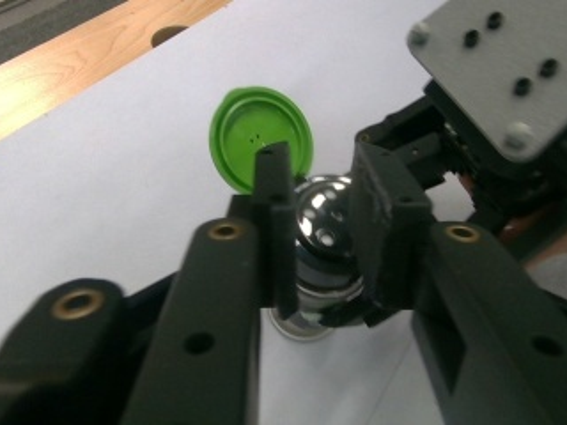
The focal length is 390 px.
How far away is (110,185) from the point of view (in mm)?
257

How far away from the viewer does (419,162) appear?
0.169 metres

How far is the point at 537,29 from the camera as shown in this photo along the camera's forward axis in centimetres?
9.8

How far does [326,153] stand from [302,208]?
6.18 inches

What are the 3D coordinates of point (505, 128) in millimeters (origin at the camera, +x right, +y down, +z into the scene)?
(59, -22, 100)

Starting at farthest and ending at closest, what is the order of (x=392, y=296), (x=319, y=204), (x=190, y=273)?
(x=319, y=204) > (x=392, y=296) > (x=190, y=273)

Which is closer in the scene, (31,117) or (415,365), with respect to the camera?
(415,365)

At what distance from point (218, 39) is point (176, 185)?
0.513 feet

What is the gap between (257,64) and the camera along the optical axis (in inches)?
12.96

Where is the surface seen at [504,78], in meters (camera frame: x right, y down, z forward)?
(0.059, -0.036, 0.101)

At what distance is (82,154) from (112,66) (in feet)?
0.385

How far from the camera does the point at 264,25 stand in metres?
0.356

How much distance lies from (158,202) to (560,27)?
0.223m

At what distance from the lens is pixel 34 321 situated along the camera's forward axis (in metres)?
0.058

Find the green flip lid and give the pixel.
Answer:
[261, 137]

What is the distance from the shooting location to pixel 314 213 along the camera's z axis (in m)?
0.136

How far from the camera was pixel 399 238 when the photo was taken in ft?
0.277

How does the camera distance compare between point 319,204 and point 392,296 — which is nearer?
point 392,296
